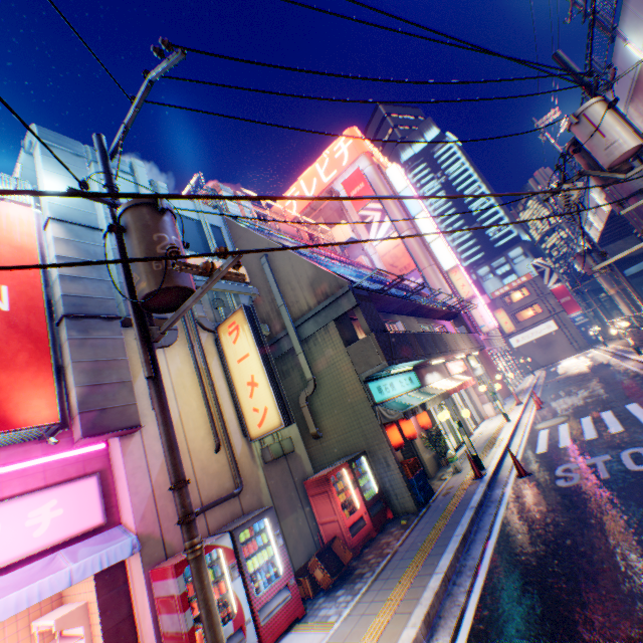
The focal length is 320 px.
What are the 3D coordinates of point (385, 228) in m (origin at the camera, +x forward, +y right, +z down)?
(32.97, 6.54, -9.53)

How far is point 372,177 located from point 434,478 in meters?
31.6

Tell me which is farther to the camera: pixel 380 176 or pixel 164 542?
pixel 380 176

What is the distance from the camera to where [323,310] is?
11891 mm

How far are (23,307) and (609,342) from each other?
4995 centimetres

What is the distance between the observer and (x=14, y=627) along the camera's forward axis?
5941mm

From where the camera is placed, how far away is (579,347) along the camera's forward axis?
143 feet

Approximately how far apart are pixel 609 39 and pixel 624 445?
14.6 meters

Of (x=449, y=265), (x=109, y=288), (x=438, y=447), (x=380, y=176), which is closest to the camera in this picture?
(x=109, y=288)

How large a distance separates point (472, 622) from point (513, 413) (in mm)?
16347

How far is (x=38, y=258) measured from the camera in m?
6.80

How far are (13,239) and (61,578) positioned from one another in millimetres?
6329

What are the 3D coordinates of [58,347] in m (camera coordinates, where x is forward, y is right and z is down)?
(6.29, -5.14, 0.50)

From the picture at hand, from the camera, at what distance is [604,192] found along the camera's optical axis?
18609 millimetres

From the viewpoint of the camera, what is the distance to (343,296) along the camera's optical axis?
37.4ft

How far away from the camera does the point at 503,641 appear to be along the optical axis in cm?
418

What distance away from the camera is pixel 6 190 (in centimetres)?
208

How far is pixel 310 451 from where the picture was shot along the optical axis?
12039 mm

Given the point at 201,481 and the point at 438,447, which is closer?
the point at 201,481

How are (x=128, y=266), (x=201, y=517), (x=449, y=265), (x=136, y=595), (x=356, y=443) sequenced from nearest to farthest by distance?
(x=128, y=266), (x=136, y=595), (x=201, y=517), (x=356, y=443), (x=449, y=265)

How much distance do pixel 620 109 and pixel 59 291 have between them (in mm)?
22069

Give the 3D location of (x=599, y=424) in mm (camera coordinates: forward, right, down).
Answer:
(11000, 9505, 3523)

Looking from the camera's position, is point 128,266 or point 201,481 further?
point 201,481
